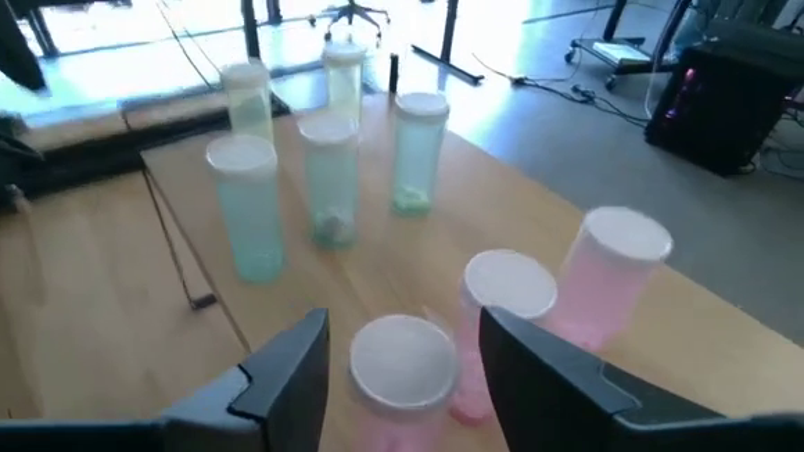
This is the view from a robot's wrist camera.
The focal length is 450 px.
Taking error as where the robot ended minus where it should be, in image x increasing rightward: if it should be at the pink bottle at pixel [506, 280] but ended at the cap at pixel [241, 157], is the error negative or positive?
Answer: negative
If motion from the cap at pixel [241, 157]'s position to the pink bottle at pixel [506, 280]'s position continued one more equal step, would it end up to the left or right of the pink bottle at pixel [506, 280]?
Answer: right
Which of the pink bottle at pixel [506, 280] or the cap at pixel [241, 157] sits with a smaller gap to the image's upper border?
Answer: the cap
